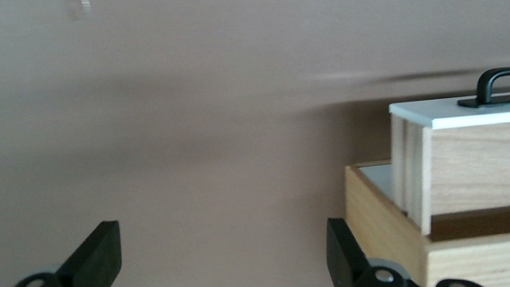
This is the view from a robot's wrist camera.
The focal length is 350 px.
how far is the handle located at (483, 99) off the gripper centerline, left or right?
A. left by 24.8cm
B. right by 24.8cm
B
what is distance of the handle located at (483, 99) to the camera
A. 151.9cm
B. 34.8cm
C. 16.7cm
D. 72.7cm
B
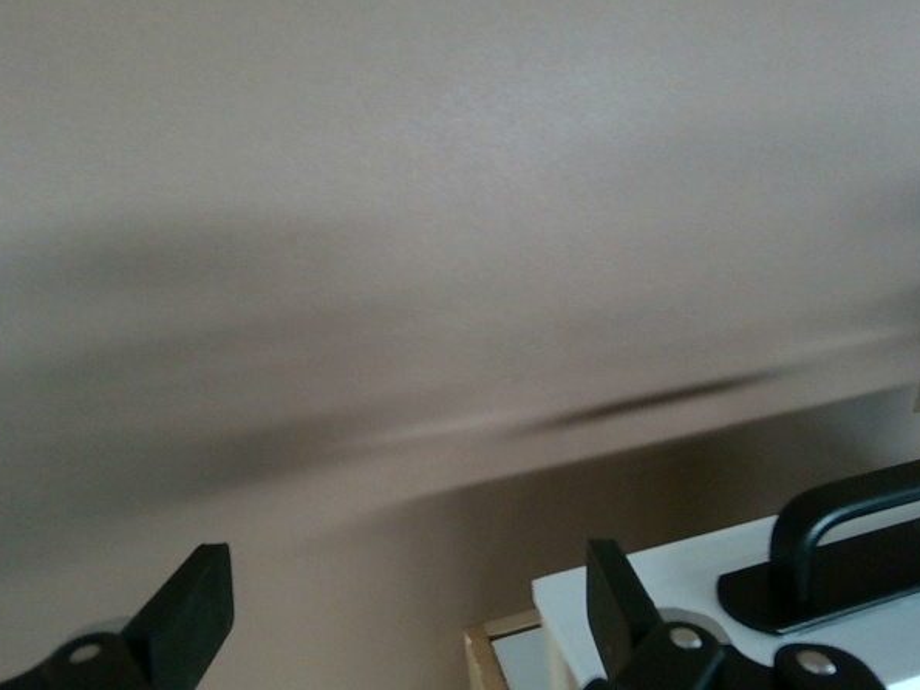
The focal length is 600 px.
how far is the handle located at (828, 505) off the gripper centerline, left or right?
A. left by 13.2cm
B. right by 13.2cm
B
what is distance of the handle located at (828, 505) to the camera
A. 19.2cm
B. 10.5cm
A
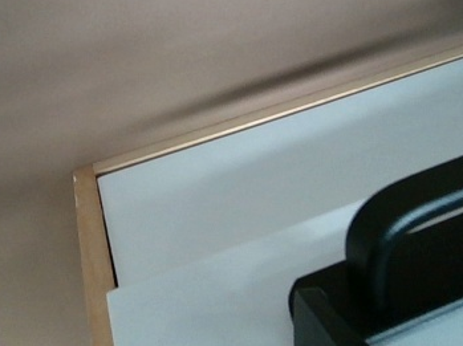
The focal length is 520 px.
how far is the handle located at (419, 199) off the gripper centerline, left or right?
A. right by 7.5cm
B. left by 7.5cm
A
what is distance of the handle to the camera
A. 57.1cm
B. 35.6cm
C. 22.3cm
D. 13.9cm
D
